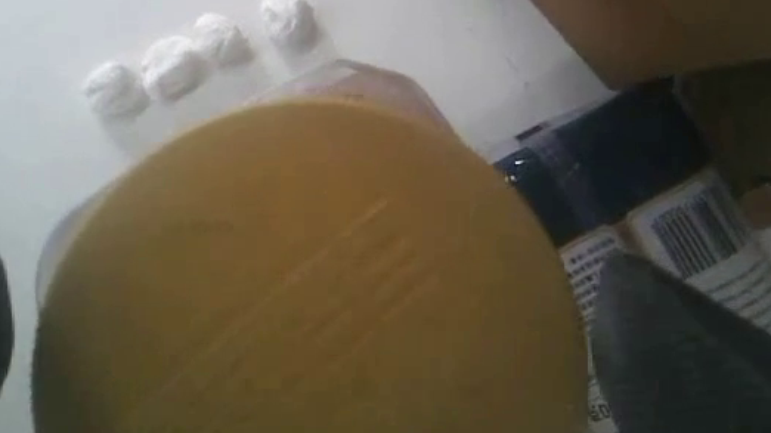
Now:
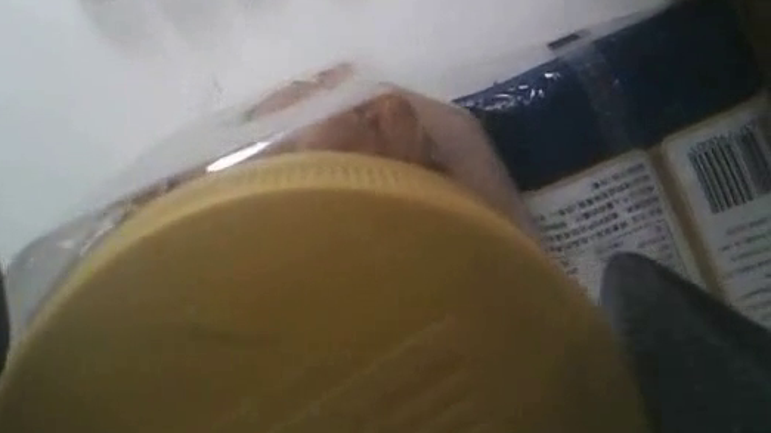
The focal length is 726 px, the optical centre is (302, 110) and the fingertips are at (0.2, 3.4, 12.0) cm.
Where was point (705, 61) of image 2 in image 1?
[653, 141]
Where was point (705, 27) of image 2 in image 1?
[648, 111]
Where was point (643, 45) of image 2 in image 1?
[596, 130]
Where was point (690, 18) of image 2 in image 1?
[634, 102]
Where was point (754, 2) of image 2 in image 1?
[690, 86]
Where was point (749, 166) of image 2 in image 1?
[708, 232]
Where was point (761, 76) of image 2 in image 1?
[707, 151]
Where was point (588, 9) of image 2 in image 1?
[546, 104]
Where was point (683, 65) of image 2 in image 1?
[634, 146]
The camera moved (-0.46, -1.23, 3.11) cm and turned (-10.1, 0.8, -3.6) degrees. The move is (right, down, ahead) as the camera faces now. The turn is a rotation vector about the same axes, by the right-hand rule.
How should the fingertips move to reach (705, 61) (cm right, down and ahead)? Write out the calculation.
In image 1: (653, 141)
Lens distortion: small
With the camera's turn undone = (653, 141) rotated by (10.1, -0.8, 3.6) degrees = (644, 35)
Parallax in x = 644 - 705 = -61 px
Pixels from centre = 644 - 302 = 342 px
Depth = (focal length · move right - pixels from centre · move ahead) / parallax = (726 · (-0.46) - 342 · 3.11) / (-61) = (-333.96 - 1063.62) / (-61) = -1397.58 / (-61) = 22.9 cm
Right of the camera ≈ 12.6 cm
Down from the camera ≈ -1.5 cm
From the fingertips = (right, down, depth) - fingertips = (12.6, -1.5, 22.9) - (0.2, 3.4, 12.0) = (12.4, -4.9, 10.9) cm
Would the fingertips close on that exact spot? no
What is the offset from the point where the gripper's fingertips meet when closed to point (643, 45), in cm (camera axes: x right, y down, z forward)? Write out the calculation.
In image 1: (596, 130)
Lens distortion: small
With the camera's turn undone = (596, 130) rotated by (10.1, -0.8, 3.6) degrees = (589, 20)
Parallax in x = 589 - 643 = -54 px
Pixels from centre = 589 - 302 = 287 px
Depth = (focal length · move right - pixels from centre · move ahead) / parallax = (726 · (-0.46) - 287 · 3.11) / (-54) = (-333.96 - 892.57) / (-54) = -1226.53 / (-54) = 22.7 cm
Right of the camera = (x - centre x) · depth / focal length = (643 - 302) · 22.7 / 726 = 10.7 cm
Down from the camera = (y - centre y) · depth / focal length = (45 - 110) · 22.7 / 726 = -2.0 cm
From the fingertips = (right, down, depth) - fingertips = (10.7, -2.0, 22.7) - (0.2, 3.4, 12.0) = (10.5, -5.4, 10.7) cm
Would the fingertips close on that exact spot? no
